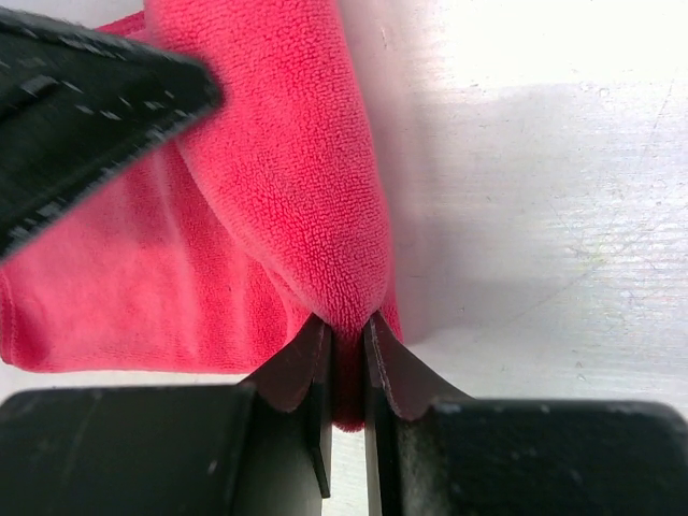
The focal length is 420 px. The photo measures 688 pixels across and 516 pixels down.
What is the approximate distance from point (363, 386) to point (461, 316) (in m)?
0.06

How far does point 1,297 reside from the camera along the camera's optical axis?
0.23 m

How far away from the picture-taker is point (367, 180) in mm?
125

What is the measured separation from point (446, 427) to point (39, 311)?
26.0cm

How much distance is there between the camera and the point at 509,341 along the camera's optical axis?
159 millimetres

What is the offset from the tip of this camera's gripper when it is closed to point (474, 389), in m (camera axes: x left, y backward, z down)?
(-0.051, -0.022, 0.033)

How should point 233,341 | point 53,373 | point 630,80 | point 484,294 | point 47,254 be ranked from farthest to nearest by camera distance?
point 53,373 > point 47,254 > point 233,341 > point 484,294 > point 630,80

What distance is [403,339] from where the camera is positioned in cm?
17.4

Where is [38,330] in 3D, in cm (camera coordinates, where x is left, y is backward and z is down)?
(17.3, -22.9, 3.6)

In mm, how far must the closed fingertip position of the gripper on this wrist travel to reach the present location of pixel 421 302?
33

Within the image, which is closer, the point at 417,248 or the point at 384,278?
the point at 384,278

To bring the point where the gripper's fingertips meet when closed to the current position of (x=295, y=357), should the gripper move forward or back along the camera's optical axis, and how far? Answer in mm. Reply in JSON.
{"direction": "back", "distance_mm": 54}

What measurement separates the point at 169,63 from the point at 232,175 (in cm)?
3.3

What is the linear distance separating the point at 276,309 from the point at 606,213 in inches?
4.84

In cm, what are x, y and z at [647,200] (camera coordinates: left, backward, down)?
(-9.1, -12.9, -2.0)

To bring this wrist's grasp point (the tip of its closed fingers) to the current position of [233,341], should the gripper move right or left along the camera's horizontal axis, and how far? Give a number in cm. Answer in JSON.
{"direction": "left", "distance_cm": 5.0}

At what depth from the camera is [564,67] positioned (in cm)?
12.5

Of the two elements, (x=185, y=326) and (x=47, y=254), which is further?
(x=47, y=254)

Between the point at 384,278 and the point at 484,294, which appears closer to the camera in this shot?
the point at 384,278

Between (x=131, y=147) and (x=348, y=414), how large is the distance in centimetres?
9.5

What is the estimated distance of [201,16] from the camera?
0.381 feet

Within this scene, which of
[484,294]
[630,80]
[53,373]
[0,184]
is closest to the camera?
[0,184]

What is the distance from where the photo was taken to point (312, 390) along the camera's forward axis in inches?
3.12

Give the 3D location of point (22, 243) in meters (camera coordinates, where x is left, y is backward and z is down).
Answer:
(0.075, -0.095, -0.005)

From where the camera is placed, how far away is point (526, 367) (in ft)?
0.53

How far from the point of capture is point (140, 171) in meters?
0.17

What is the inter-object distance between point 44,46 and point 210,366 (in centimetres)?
13.8
